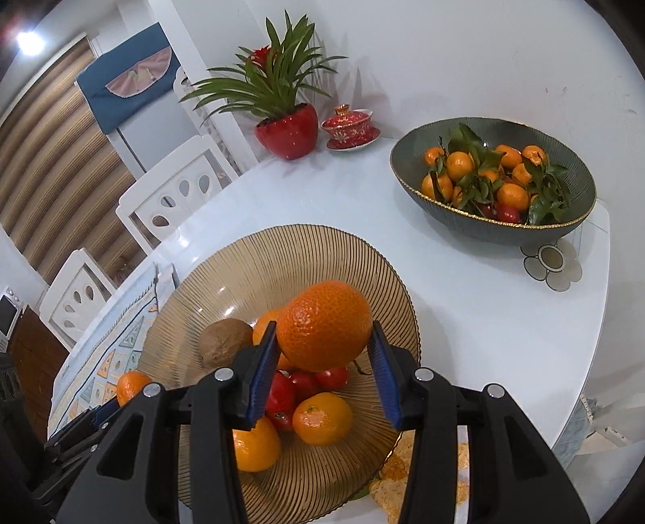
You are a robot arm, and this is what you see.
the spot at pixel (475, 140) depth from viewpoint: 8.3 inches
the spot at pixel (234, 350) depth from viewpoint: 8.4 inches
the spot at pixel (280, 477) depth from viewpoint: 5.6 inches
the spot at pixel (346, 473) depth from viewpoint: 5.0 inches
the spot at pixel (122, 245) depth from viewpoint: 55.5 inches
the spot at pixel (142, 265) depth from viewpoint: 20.7 inches
the spot at pixel (449, 86) depth from viewpoint: 11.6 inches
